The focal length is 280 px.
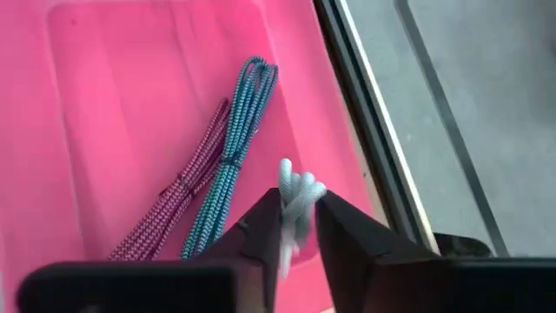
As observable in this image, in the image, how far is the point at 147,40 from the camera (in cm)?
22.1

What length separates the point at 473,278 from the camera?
3.5 cm

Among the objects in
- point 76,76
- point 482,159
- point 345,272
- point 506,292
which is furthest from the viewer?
point 482,159

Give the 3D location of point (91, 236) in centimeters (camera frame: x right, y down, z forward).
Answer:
(-12.3, 5.5, 18.7)

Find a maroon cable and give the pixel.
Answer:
(178, 196)

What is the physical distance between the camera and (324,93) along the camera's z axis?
0.694 feet

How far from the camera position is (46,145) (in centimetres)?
18.9

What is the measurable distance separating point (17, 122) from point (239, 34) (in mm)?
173

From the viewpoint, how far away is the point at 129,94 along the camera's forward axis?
211 mm

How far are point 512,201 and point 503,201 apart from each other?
0.196 ft

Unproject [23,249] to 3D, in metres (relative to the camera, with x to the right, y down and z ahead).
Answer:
(-0.159, 0.059, 0.176)

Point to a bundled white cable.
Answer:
(296, 204)

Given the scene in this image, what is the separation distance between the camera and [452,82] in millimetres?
1488

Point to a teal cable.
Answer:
[228, 165]

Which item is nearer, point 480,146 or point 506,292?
point 506,292

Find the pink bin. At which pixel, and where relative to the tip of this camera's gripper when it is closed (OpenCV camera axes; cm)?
[114, 103], offset (-13.0, -5.6, 9.7)

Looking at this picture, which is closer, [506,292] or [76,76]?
[506,292]

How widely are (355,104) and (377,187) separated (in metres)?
0.076

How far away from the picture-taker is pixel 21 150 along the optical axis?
0.185 m

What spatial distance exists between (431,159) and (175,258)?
55.73 inches

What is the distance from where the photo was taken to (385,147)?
0.811 feet
